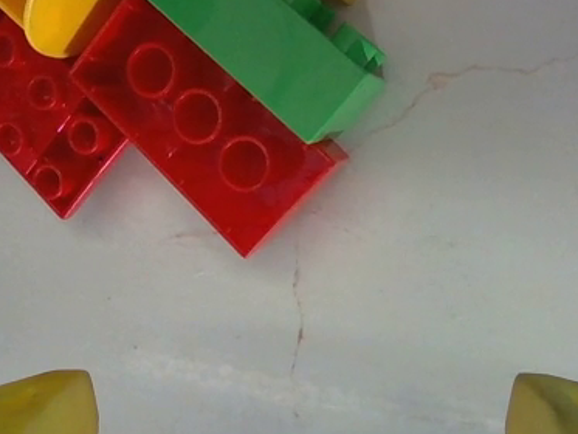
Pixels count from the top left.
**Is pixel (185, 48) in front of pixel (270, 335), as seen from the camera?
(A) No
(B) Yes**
(B)

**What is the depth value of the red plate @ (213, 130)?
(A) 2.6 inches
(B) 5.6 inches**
(B)

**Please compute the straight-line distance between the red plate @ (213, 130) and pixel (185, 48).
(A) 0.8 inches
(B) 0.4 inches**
(A)

